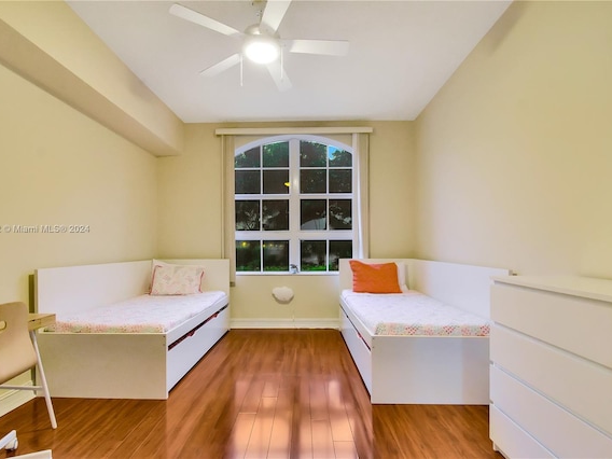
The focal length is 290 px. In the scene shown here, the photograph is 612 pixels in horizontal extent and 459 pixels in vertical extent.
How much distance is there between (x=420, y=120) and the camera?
348 centimetres

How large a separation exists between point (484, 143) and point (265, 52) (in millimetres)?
1714

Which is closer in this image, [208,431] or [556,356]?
[556,356]

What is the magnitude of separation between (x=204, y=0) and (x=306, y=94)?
4.42 ft

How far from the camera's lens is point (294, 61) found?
242 centimetres

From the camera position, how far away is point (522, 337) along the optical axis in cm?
130

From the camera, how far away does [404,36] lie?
2135 mm

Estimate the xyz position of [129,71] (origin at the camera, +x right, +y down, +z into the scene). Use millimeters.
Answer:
(-1544, -1379, 2460)

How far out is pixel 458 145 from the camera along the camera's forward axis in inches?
102

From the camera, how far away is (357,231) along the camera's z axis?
366 centimetres

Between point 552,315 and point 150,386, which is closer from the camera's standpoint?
point 552,315

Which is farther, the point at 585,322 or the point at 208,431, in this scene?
the point at 208,431

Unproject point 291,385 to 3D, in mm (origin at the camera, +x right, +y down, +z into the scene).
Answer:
(-114, 1170, 2157)

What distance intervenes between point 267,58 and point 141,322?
2.02 m

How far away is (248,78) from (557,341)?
280 centimetres

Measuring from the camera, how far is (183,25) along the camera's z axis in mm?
1973

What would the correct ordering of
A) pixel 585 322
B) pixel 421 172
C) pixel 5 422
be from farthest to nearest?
pixel 421 172 → pixel 5 422 → pixel 585 322

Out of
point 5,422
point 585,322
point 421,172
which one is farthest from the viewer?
point 421,172

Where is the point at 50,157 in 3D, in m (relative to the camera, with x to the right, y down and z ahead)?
(-1.93, -0.54, 2.10)

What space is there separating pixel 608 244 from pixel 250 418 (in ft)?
6.70

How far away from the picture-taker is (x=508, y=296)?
1387 mm

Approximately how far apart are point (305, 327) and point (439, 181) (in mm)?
2300

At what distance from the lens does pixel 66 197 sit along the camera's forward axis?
88.5 inches
